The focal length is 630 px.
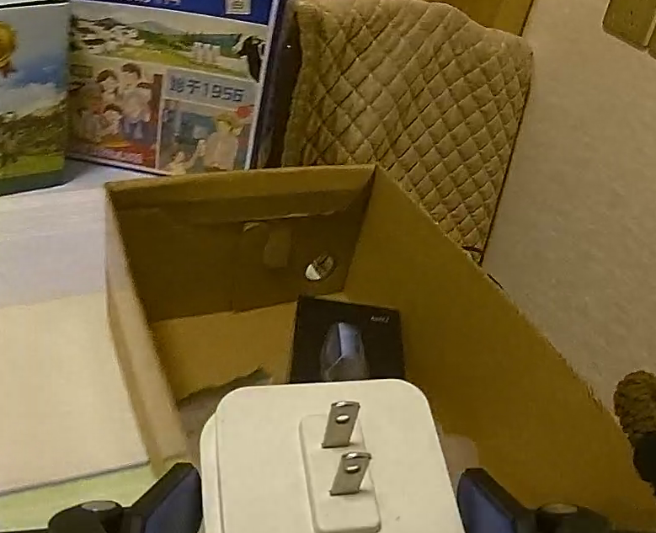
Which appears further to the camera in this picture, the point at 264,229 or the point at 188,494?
the point at 264,229

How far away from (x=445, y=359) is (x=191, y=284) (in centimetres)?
19.7

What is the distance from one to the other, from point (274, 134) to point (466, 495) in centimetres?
64.1

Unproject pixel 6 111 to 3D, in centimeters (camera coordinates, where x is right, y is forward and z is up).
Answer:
(-30.0, 52.6, 15.2)

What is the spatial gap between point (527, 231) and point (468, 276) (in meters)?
0.602

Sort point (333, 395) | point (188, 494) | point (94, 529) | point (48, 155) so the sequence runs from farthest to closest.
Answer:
1. point (48, 155)
2. point (333, 395)
3. point (188, 494)
4. point (94, 529)

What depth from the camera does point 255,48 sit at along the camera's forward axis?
570mm

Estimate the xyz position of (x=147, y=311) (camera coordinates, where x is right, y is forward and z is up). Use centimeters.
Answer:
(-13.8, 47.0, -3.3)

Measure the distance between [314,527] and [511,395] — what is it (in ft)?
0.921

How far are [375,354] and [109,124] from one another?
38.8 cm

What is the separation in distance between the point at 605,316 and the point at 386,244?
505 millimetres

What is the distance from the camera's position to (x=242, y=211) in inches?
17.60

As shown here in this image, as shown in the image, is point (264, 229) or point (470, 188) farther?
point (470, 188)

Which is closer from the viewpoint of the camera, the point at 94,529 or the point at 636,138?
the point at 94,529

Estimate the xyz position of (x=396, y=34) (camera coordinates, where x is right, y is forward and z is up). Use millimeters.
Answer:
(84, 753, 294)

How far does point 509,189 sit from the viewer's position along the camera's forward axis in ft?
3.220

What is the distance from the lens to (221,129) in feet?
2.036

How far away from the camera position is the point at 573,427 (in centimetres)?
32.8

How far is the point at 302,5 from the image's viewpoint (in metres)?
0.672

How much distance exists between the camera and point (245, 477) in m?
0.129

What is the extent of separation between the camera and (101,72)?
59.2 cm

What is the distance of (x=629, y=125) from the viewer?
76.8 cm

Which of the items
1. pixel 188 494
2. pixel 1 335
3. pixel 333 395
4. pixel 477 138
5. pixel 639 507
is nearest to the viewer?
pixel 188 494
